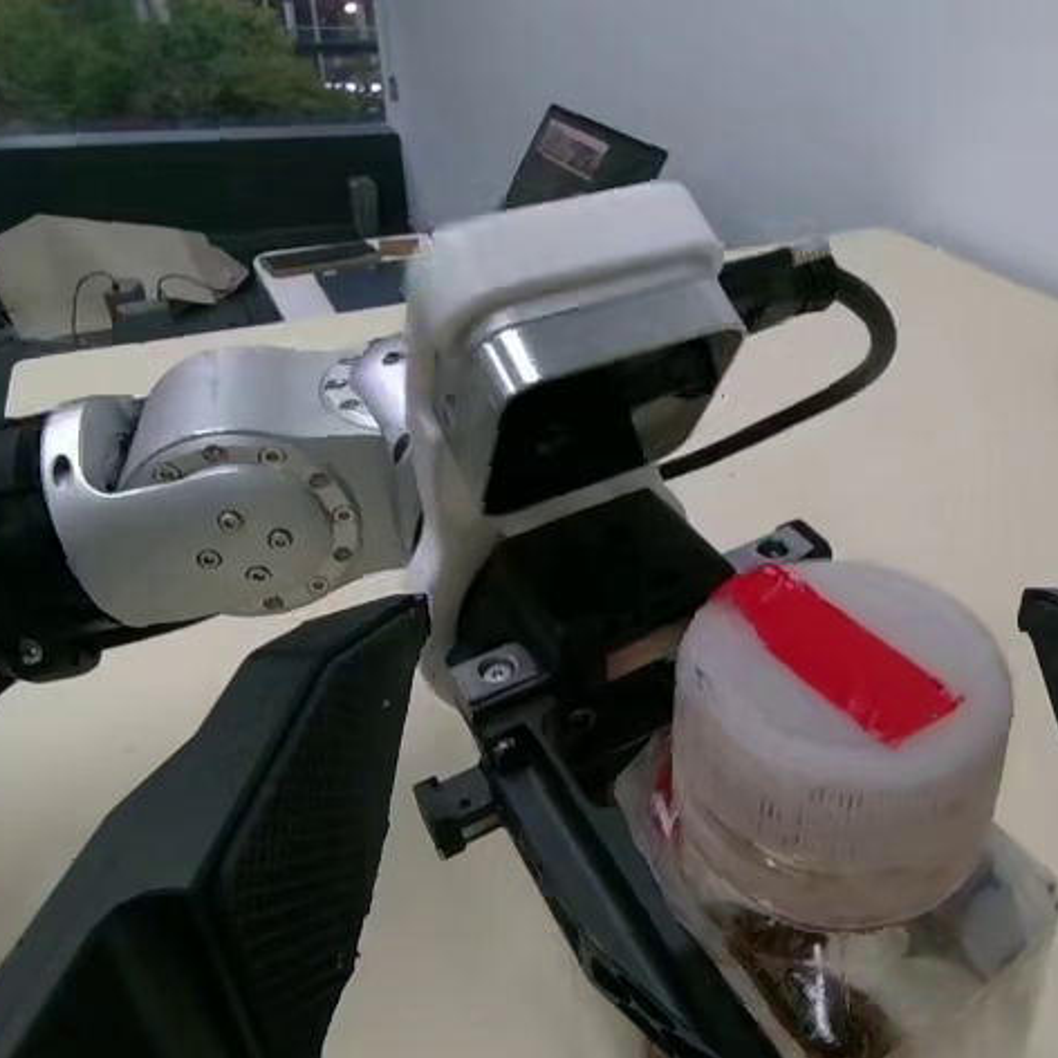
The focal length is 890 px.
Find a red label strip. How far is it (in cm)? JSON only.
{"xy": [821, 644], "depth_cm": 11.1}
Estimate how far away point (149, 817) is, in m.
0.062
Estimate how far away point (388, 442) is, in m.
0.223
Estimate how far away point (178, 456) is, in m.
0.209
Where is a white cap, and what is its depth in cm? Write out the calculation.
Position in the image: (841, 693)
Opposite edges: (815, 924), (860, 566)
Size in pixels = sqrt((860 - 815)^2 + (924 - 566)^2) = 361 px
Actual size ≈ 4.6 cm
Depth = focal length * actual size / size in pixels = 890 * 4.6 / 361 = 11.3 cm
